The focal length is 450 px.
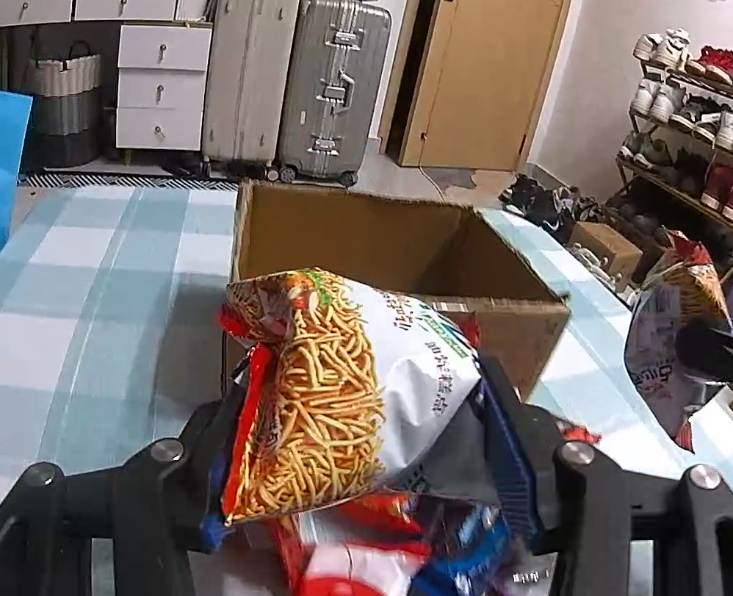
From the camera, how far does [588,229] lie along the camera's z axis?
196.5 cm

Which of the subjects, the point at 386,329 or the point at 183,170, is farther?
the point at 183,170

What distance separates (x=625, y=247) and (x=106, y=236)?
6.737 ft

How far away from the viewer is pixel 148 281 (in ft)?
1.502

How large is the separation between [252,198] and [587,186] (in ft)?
9.735

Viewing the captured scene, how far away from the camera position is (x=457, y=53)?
2.705 metres

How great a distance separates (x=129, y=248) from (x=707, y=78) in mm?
2191

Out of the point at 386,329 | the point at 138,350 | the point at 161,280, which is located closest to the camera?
the point at 386,329

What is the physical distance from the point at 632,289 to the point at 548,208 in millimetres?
790

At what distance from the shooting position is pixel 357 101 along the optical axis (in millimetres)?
1961

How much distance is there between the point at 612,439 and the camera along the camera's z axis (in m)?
0.385

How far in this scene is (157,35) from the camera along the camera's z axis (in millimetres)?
1618

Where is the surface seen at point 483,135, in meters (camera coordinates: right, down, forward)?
(0.877, -1.197, 3.137)

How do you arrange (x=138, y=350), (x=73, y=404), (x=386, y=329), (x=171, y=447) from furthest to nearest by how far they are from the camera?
(x=138, y=350) > (x=73, y=404) > (x=386, y=329) > (x=171, y=447)

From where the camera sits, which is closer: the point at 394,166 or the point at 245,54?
the point at 245,54

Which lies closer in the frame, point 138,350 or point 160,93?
point 138,350

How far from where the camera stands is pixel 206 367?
1.250ft

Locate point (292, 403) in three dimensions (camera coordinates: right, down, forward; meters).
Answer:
(-0.015, 0.022, 0.092)

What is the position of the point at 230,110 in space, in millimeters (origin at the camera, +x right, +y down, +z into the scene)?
(-634, -853, 1897)

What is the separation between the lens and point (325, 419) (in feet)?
0.302

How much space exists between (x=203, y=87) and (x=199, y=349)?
1840 millimetres

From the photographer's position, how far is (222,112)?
1.901m

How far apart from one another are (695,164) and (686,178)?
97 mm
